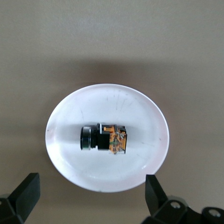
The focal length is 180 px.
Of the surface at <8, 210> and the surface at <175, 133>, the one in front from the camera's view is the surface at <8, 210>.
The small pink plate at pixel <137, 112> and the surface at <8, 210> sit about 207 millimeters from each other.
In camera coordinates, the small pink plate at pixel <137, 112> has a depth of 274 millimeters.
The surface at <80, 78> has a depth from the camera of 258 millimeters.
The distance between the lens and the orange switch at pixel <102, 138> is 256 millimeters.
